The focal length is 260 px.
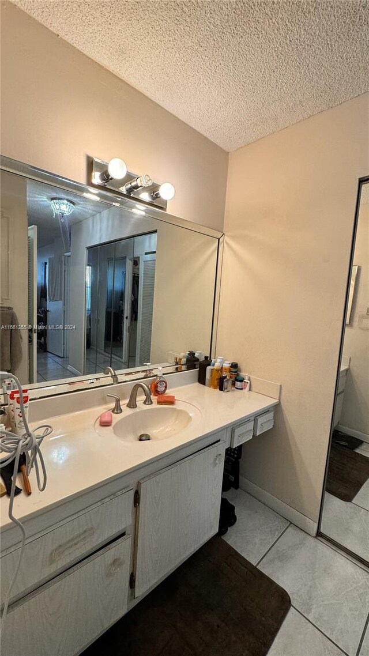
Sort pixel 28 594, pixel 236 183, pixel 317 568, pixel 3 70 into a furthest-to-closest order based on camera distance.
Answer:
pixel 236 183 → pixel 317 568 → pixel 3 70 → pixel 28 594

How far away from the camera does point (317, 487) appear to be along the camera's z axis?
1510 mm

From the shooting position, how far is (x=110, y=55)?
1.15 meters

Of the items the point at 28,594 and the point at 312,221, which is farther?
the point at 312,221

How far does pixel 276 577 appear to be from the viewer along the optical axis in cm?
131

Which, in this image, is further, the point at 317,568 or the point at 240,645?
the point at 317,568

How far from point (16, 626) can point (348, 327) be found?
181 centimetres

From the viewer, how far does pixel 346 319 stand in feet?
4.51

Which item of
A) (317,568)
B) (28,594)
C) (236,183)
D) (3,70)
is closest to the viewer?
(28,594)

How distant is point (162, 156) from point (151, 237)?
431 mm

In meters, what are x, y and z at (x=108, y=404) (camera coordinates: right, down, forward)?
(-0.40, 0.40, 1.39)

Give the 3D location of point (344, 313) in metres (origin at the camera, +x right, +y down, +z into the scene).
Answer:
(0.82, -0.08, 1.36)

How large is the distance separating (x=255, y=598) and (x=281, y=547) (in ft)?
1.10

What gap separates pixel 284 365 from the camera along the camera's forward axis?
5.25ft

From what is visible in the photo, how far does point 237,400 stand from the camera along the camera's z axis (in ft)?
5.13

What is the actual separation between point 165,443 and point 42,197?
1.16 meters

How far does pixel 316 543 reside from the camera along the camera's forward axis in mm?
1499

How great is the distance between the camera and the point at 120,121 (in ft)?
4.23

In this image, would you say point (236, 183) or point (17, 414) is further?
point (236, 183)

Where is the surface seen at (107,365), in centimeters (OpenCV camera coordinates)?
(-43, 21, 147)

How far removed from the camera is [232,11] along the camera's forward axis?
0.95m

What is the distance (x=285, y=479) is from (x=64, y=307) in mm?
1631

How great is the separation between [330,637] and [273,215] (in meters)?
2.02
